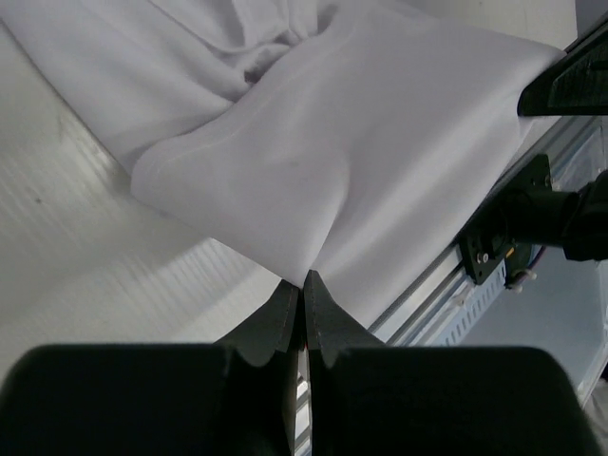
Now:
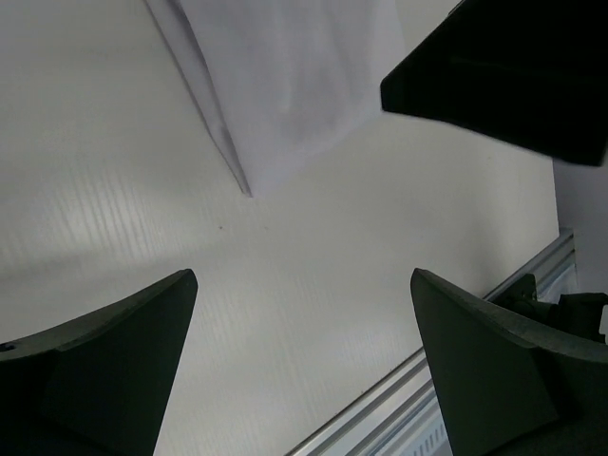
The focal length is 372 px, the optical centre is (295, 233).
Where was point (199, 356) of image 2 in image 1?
hidden
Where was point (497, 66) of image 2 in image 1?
moved
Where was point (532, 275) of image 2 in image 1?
[545, 156]
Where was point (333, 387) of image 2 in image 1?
hidden
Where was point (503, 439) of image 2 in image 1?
on the gripper
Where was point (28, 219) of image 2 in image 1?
out of view
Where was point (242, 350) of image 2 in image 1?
hidden
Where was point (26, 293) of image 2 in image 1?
out of view
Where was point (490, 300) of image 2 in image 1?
[490, 199]
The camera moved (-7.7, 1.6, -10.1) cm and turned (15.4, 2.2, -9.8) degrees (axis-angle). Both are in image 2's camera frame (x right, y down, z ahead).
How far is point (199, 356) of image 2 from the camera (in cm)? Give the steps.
Same point in image 1: hidden, so can't triangulate
Depth ≈ 27.2 cm
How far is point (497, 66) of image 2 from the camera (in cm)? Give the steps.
Same point in image 1: it moved, so can't triangulate
Depth ≈ 10.7 cm
